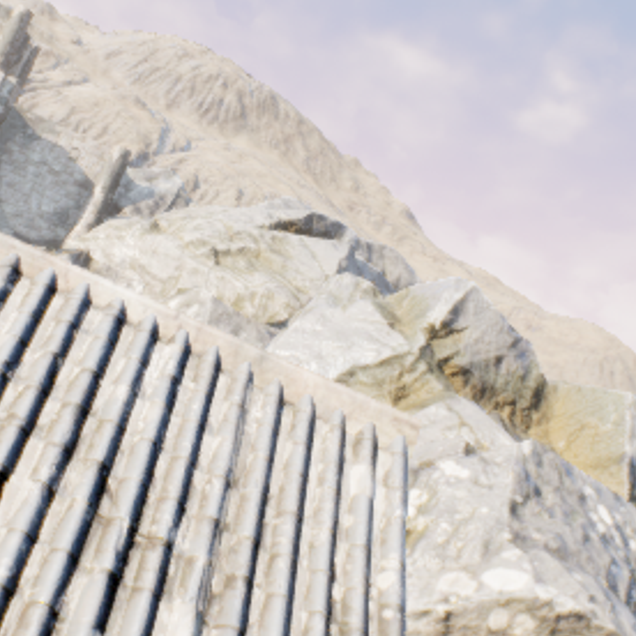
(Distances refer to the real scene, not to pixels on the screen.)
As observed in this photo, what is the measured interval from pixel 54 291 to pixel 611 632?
1420cm

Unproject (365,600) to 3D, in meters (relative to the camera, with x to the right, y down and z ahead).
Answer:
(0.17, 1.21, 3.51)

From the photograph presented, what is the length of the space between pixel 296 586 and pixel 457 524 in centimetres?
1330

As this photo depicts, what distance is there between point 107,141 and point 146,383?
72.3 m

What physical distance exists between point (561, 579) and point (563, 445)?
13022 mm

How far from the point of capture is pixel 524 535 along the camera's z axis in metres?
16.1

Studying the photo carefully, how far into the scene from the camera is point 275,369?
3.97m

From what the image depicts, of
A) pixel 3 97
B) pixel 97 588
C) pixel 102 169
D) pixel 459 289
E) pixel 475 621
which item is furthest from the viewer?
pixel 102 169

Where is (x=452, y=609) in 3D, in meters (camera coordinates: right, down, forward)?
(2.20, 4.97, 14.23)

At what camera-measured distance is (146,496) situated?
3.25 metres

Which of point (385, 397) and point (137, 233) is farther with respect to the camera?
point (137, 233)

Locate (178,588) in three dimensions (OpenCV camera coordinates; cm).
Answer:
(-59, 108, 311)

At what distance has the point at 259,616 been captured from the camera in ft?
10.6

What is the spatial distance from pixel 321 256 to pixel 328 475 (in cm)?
3184

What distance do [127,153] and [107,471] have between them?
35.8m

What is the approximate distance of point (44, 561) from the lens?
2872 millimetres

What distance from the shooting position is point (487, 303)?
27402 mm

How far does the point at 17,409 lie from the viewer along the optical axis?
3108mm

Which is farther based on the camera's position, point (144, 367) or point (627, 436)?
point (627, 436)

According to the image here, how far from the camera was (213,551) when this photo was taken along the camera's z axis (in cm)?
325

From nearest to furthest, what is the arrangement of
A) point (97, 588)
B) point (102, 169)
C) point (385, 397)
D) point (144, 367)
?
point (97, 588) → point (144, 367) → point (385, 397) → point (102, 169)

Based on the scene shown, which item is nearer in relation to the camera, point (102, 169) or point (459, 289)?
point (459, 289)

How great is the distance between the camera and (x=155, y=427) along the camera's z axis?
11.2 ft
